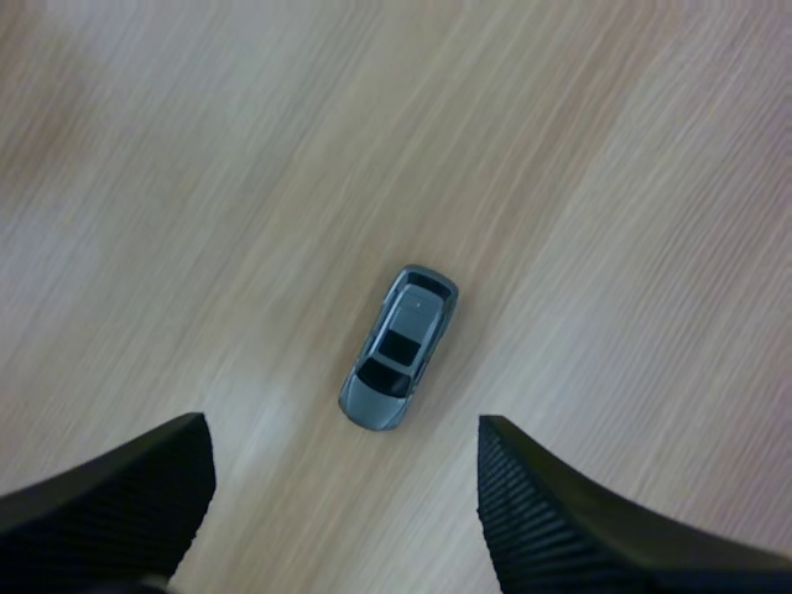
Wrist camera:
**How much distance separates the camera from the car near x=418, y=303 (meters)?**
About 0.188 m

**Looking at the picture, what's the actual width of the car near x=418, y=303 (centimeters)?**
About 2.5 cm

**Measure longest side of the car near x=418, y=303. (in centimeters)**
About 6.9 cm

